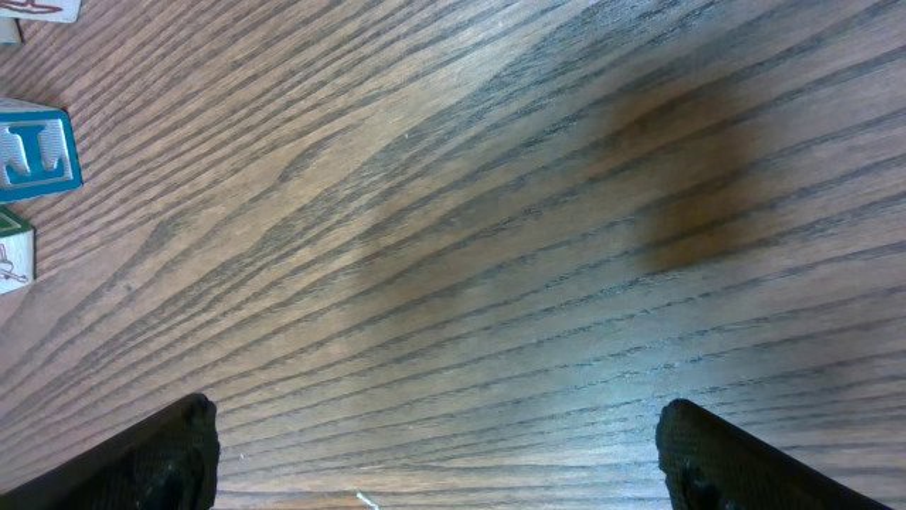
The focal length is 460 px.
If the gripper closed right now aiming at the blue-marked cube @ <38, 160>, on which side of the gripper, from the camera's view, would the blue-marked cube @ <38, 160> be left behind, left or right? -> Left.
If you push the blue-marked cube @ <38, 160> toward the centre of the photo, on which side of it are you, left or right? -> Left.
